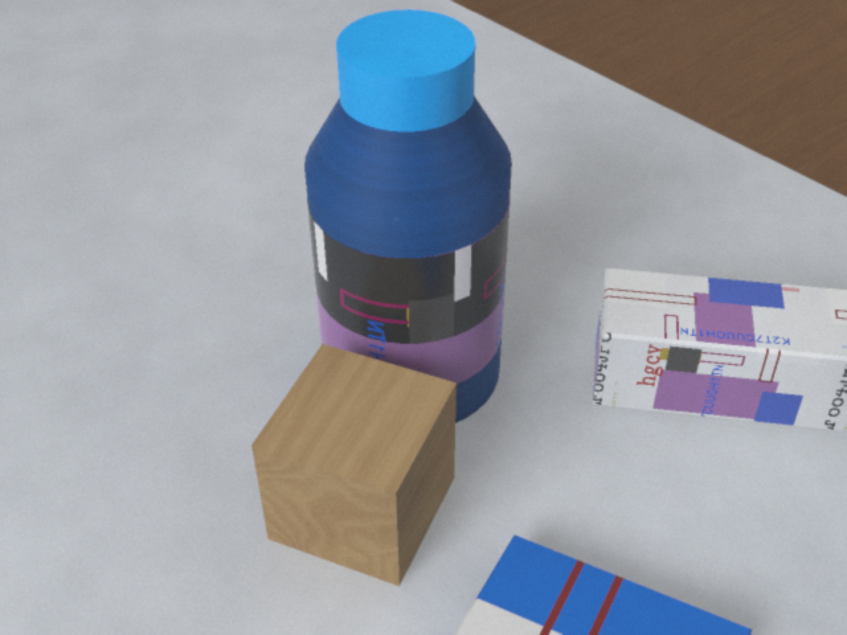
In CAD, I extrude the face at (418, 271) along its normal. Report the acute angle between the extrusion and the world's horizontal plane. Approximately 0 degrees.
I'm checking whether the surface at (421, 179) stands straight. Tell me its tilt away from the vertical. Approximately 30 degrees.
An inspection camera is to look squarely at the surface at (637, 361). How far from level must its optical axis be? Approximately 0 degrees.
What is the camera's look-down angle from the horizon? Approximately 43 degrees.
